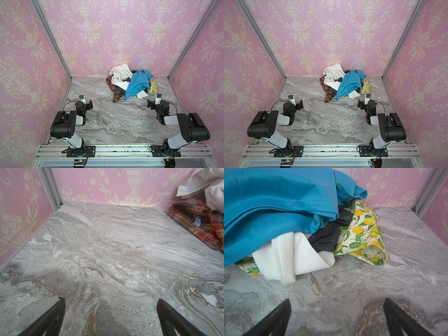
| the charcoal cloth at (326, 233) observed depth | 22.8 cm. |
| the bare marble tabletop at (390, 284) observed depth | 18.0 cm. |
| point (289, 292) observed depth | 17.8 cm. |
| point (441, 196) observed depth | 31.0 cm. |
| point (324, 250) observed depth | 20.1 cm. |
| point (426, 179) observed depth | 32.8 cm. |
| point (309, 291)/point (398, 323) farther from lens | Point (309, 291). |
